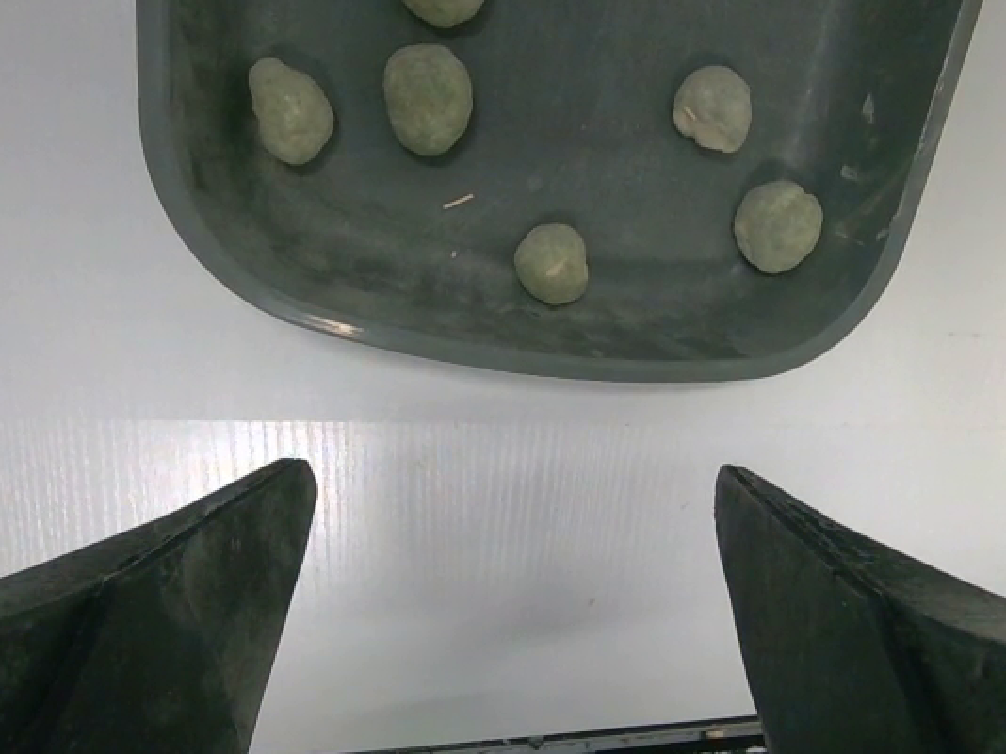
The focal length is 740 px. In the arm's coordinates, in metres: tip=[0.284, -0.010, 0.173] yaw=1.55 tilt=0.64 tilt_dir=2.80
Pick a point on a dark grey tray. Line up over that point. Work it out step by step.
Dark grey tray: at (846, 27)
Spot straight below the gripper: (479, 366)
Error right in the image ≈ 0.157 m
Error up in the image ≈ 0.119 m
Image right, in the arm's axes = (cos(yaw), sin(yaw)) = (cos(1.55), sin(1.55)) = (0.021, 1.000)
Image up, in the arm's axes = (-sin(yaw), cos(yaw)) = (-1.000, 0.021)
Move = error right × image right + error up × image up = 0.157 × (0.021, 1.000) + 0.119 × (-1.000, 0.021) = (-0.116, 0.159) m
Target = tip + move = (0.284, -0.010) + (-0.116, 0.159) = (0.168, 0.149) m
Distance to move = √((-0.116)² + 0.159²) = 0.197 m
Lined up before moving (within 0.02 m)? 0.197 ≥ 0.02, so no
